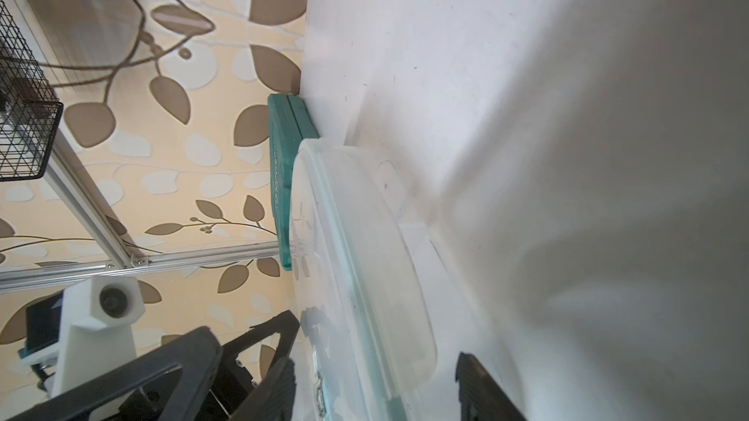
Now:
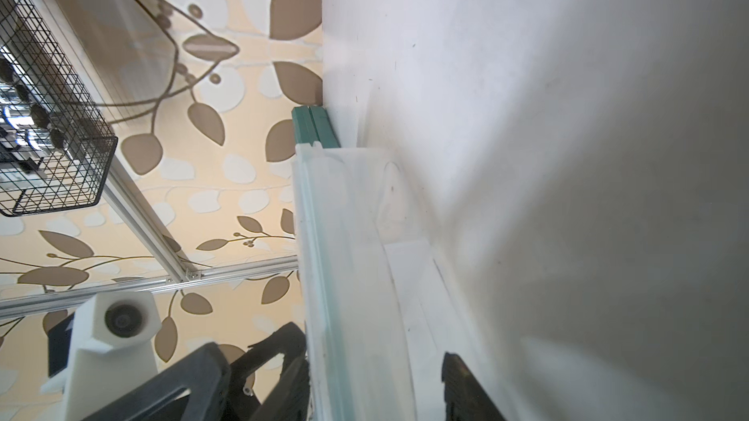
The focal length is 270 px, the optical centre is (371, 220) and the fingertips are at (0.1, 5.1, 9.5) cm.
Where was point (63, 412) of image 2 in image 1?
[59, 380]
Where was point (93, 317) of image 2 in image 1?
[89, 296]
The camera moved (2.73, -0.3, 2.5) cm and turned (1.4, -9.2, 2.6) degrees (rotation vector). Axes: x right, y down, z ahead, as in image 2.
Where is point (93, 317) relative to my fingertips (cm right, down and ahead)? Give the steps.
Match in image 1: (89, 296)
Lens distortion: small
With the camera's turn undone = (89, 296) rotated by (-1.4, 9.2, -2.6) degrees = (169, 303)
Parallax in x = 169 − 93 = 76 px
Pixels from centre = 169 − 371 = -202 px
Depth = (focal length × move right − pixels from centre × move ahead) ÷ parallax = (270 × 2.73 − (-202) × 2.5) ÷ 76 = (737.1 − (-505)) ÷ 76 = 1242.1 ÷ 76 = 16.3 cm
Right of the camera ≈ -16.9 cm
Down from the camera ≈ 5.5 cm
From the fingertips = (right, down, depth) − fingertips = (-16.9, 5.5, 16.3) − (0.1, 5.1, 9.5) = (-17.0, 0.4, 6.8) cm
Would the fingertips close on that exact spot? no
